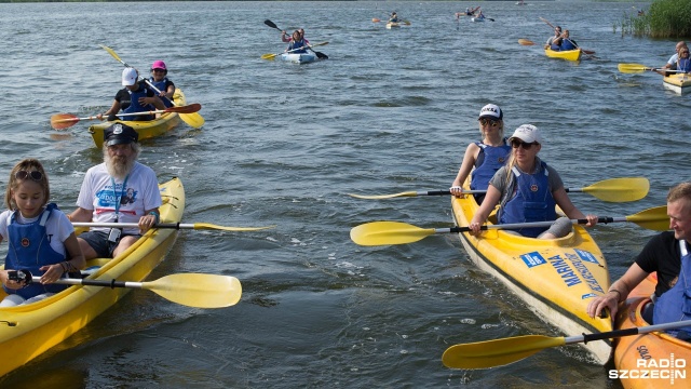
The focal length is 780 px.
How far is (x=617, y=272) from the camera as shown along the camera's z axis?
6.58m

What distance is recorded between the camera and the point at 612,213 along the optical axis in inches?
326

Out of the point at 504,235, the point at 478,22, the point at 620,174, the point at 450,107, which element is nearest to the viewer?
the point at 504,235

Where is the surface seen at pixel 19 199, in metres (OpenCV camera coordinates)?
(-1.96, 0.03, 4.69)

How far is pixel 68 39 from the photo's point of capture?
29.1 m

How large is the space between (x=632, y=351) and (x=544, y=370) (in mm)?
663

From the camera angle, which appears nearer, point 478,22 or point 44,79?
point 44,79

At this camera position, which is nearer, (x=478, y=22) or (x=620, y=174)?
(x=620, y=174)

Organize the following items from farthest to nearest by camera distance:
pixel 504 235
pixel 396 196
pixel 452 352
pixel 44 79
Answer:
pixel 44 79 → pixel 396 196 → pixel 504 235 → pixel 452 352

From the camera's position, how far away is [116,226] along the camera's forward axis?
5.84 m

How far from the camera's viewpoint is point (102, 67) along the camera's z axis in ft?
67.4

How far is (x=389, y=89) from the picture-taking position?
54.1ft

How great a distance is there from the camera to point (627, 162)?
33.9ft

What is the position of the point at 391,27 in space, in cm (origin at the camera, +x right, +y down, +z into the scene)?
(202, -733, 3425)

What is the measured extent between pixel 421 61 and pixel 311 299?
16350mm

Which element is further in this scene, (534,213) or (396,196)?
(396,196)

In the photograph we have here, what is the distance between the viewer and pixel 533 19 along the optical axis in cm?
4331

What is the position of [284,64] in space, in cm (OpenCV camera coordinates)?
(-167, -356, 2133)

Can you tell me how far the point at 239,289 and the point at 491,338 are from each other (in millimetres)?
1755

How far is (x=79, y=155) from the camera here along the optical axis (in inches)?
432

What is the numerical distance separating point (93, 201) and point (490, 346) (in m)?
3.33

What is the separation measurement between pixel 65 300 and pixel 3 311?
17.2 inches

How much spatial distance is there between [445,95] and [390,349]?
11.2 meters
